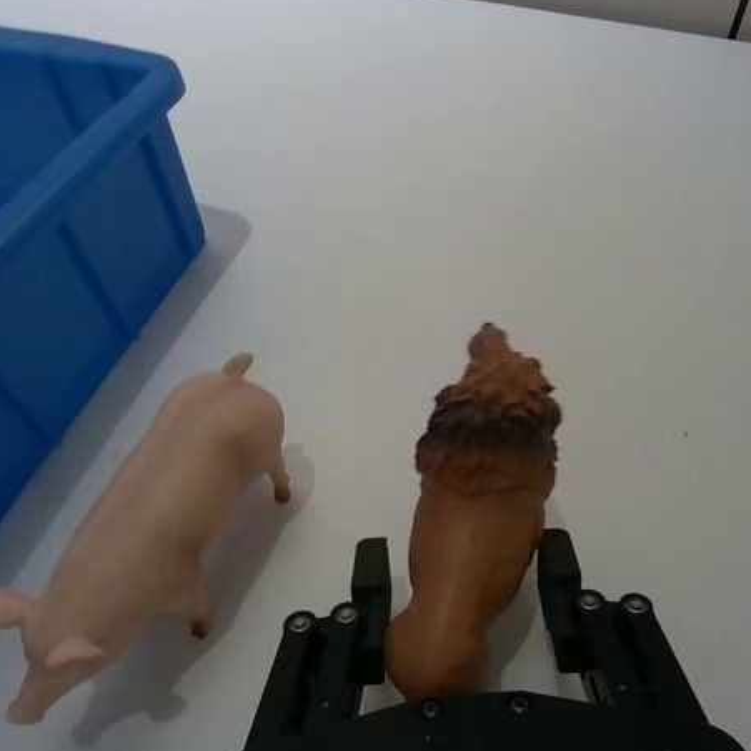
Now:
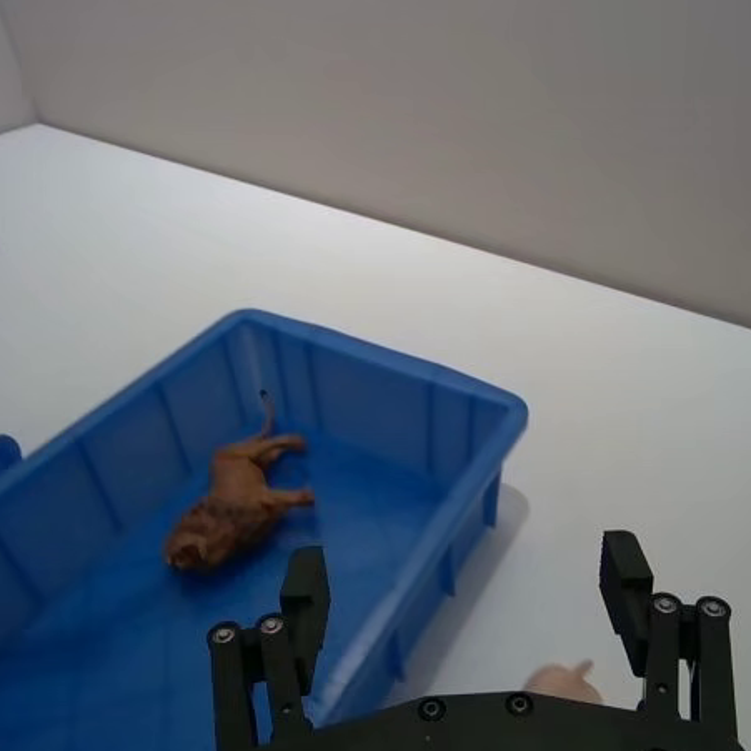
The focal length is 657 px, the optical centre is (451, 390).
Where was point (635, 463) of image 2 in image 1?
[386, 163]
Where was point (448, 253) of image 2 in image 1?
out of view
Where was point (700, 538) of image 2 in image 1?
[459, 228]
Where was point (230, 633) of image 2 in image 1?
on the gripper
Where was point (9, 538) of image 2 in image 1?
out of view
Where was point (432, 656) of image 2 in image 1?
[111, 409]
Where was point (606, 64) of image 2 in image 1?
out of view
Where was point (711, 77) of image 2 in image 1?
out of view
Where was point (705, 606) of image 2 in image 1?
on the gripper
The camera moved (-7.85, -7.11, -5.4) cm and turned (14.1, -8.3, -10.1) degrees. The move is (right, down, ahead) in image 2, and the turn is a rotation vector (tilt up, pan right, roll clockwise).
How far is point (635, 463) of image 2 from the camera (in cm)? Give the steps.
Same point in image 1: (386, 163)
Lens distortion: small
Without the rotation = (386, 163) rotated by (-14.1, 8.3, 10.1) degrees = (507, 333)
Parallax in y = 333 - 463 = -130 px
Pixels from centre = 333 - 390 = -57 px
Depth = (focal length × move down - pixels from centre × move ahead) / parallax = (657 × (-7.11) - (-57) × (-5.4)) / (-130) = (-4671.27 - 307.8) / (-130) = -4979.07 / (-130) = 38.3 cm
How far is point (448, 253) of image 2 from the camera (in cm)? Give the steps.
Same point in image 1: out of view, so can't triangulate
Depth by eye ≈ 57.2 cm
